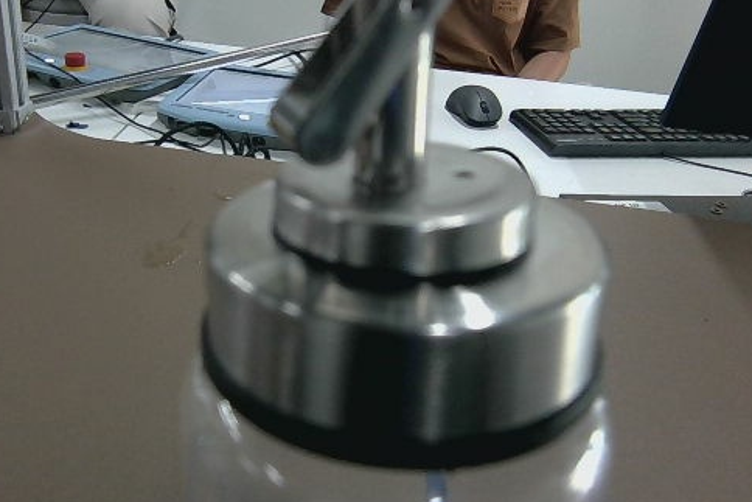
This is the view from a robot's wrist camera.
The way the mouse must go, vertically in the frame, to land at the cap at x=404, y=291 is down.
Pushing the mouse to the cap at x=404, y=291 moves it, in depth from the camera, closer
